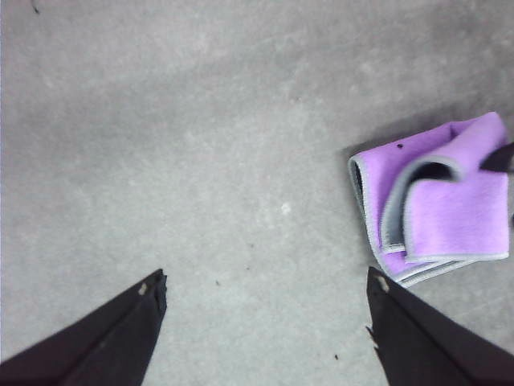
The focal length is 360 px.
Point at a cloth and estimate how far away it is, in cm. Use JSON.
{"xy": [434, 209], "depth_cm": 32.5}
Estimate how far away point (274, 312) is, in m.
0.320
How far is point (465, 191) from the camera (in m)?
0.322
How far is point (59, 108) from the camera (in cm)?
29.3
